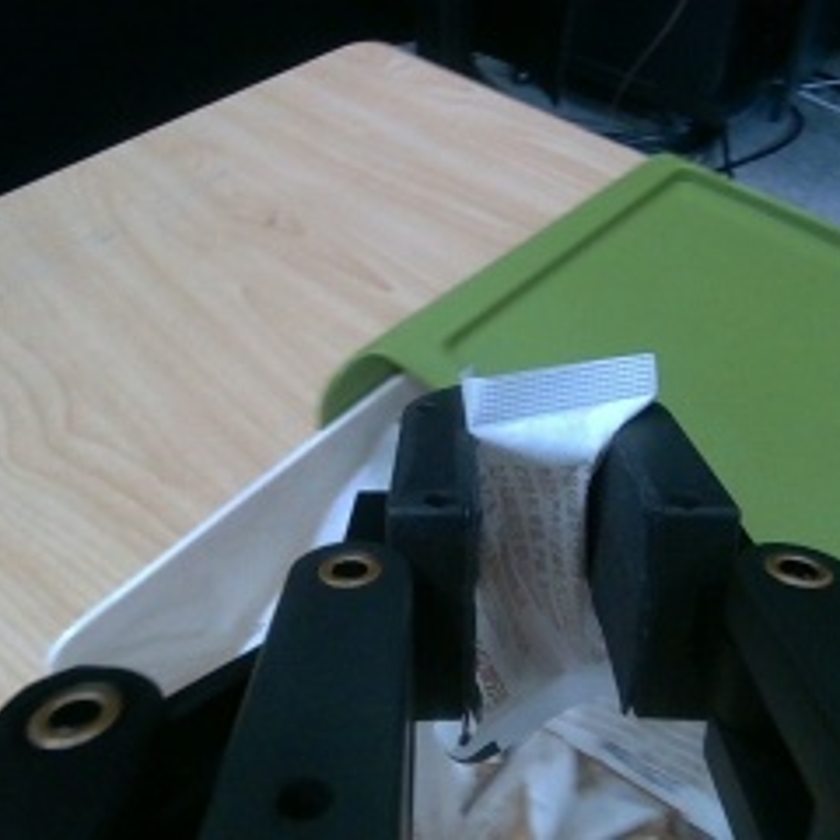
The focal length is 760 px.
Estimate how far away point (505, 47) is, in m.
1.647
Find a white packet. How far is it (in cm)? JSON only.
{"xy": [544, 414], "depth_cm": 9.1}
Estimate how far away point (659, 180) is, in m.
0.225
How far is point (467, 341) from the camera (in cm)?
18.3
